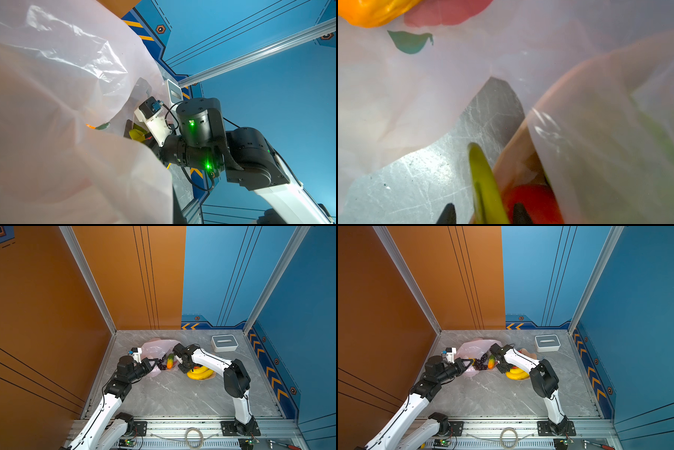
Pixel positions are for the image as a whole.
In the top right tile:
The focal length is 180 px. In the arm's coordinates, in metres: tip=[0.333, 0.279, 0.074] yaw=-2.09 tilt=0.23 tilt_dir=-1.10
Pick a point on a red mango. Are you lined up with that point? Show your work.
Red mango: pixel (541, 209)
Going straight down, the gripper lands at: (476, 155)
Error right in the picture ≈ 0.038 m
Error up in the picture ≈ -0.014 m
Picture right, in the arm's axes = (cos(yaw), sin(yaw)) = (cos(-2.09), sin(-2.09)) = (-0.496, -0.868)
Picture up, in the arm's axes = (-sin(yaw), cos(yaw)) = (0.868, -0.496)
Move = error right × picture right + error up × picture up = 0.038 × (-0.496, -0.868) + (-0.014) × (0.868, -0.496) = (-0.031, -0.026) m
Goal = tip + move = (0.333, 0.279) + (-0.031, -0.026) = (0.302, 0.253) m
Length of the move = √((-0.031)² + (-0.026)²) = 0.040 m
Lined up (within 0.02 m)? 0.040 ≥ 0.02, so no
